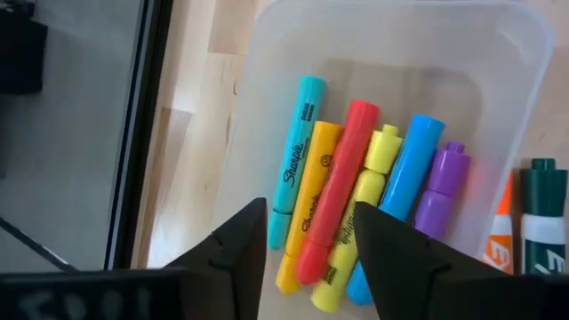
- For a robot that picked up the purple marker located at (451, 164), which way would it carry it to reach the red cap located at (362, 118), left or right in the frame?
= left
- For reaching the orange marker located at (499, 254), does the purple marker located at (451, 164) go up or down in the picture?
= down
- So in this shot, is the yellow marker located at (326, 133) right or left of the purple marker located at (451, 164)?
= left
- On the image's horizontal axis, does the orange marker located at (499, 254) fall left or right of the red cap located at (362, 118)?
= right
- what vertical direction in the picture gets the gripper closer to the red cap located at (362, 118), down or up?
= up
